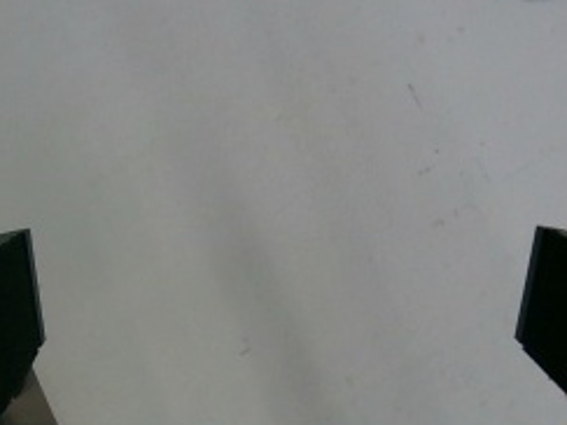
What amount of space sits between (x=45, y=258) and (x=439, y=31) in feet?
0.77

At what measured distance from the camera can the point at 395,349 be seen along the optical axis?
0.26 meters

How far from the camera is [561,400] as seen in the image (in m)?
0.27

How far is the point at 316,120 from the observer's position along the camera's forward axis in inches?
10.41

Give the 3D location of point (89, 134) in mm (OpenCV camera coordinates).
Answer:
(-100, -40, 251)

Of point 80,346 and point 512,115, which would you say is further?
point 512,115

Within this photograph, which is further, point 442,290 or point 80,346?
point 442,290

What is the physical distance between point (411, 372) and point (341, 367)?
35 mm

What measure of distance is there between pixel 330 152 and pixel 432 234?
0.216ft

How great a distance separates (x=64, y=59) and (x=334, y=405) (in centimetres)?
22.3

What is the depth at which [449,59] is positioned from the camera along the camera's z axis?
0.902 ft

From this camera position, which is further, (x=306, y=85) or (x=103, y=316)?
(x=306, y=85)

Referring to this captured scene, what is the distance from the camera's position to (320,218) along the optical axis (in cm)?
26.0

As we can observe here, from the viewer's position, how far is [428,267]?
0.26m

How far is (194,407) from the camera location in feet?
0.80

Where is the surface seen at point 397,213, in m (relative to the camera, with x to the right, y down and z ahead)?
(0.057, 0.001, 0.265)

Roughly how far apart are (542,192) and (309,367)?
0.15 meters

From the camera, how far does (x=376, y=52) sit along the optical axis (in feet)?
0.89

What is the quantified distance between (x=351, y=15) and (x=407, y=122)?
0.06 meters

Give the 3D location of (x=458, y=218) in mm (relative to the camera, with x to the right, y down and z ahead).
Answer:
(87, 3, 268)

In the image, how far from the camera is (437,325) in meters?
0.26
